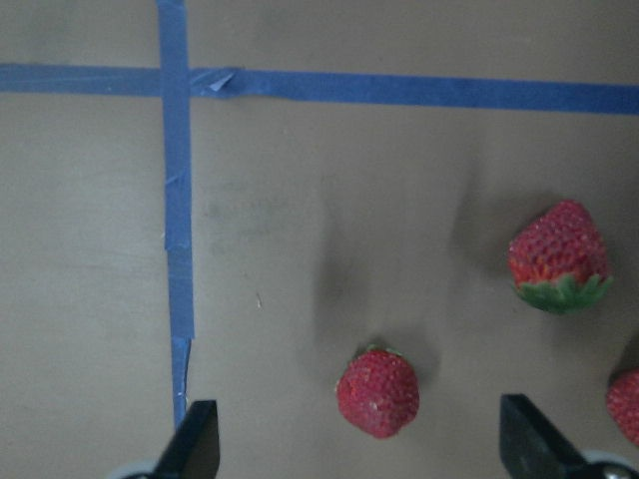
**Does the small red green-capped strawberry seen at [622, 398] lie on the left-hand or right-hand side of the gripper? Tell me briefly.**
Right, as far as I can tell.

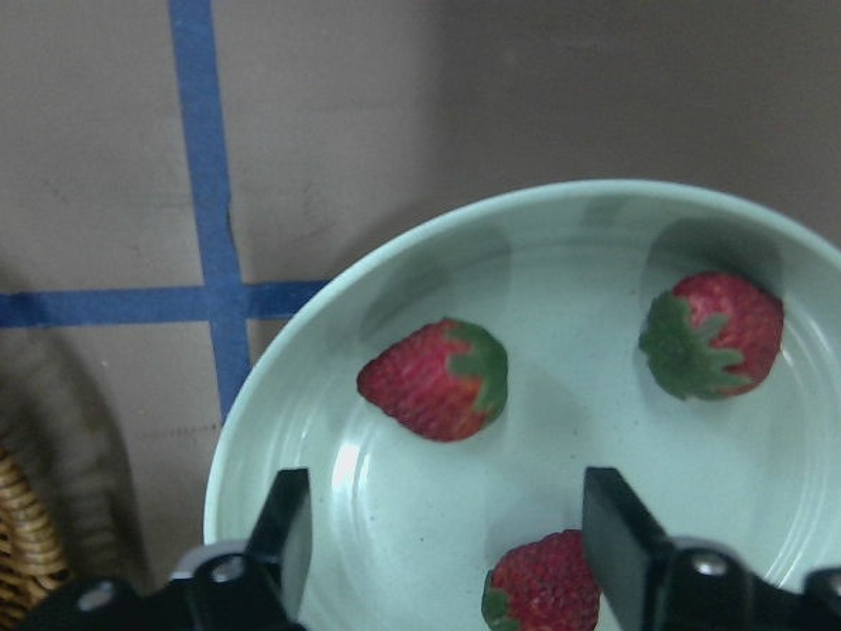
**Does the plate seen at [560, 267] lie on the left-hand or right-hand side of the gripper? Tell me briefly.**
Right, as far as I can tell.

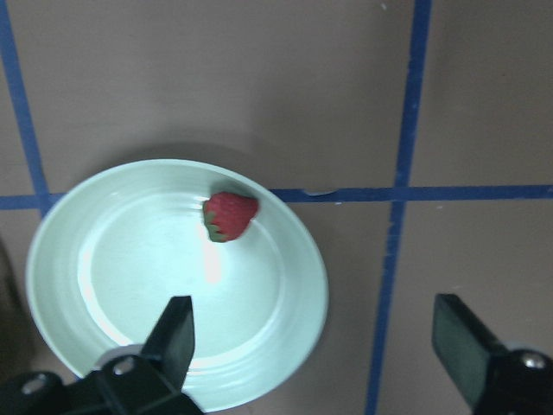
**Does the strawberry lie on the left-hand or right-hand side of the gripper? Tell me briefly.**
Left, as far as I can tell.

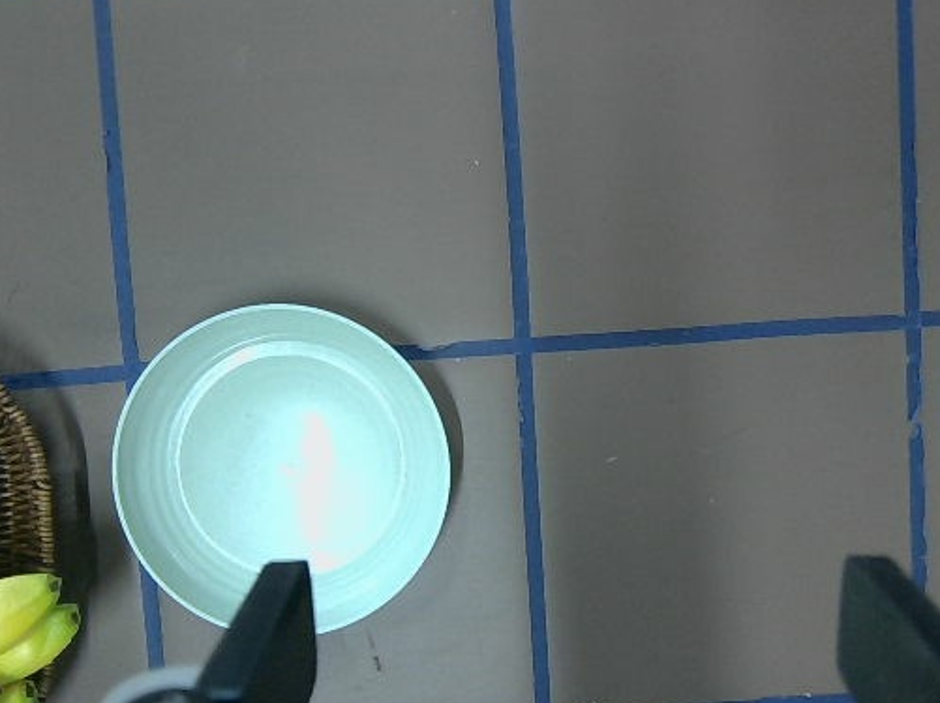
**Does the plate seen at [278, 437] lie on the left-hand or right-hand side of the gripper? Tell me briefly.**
Left, as far as I can tell.

